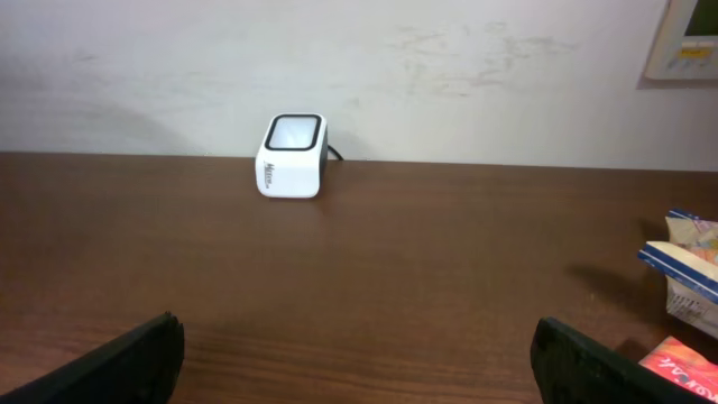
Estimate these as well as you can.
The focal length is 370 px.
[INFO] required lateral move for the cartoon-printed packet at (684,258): Right
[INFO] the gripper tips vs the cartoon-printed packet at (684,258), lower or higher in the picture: Lower
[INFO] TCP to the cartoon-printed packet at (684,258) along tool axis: 16.1 centimetres
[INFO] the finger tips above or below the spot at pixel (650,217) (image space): Below
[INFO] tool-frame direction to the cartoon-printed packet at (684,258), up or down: Down
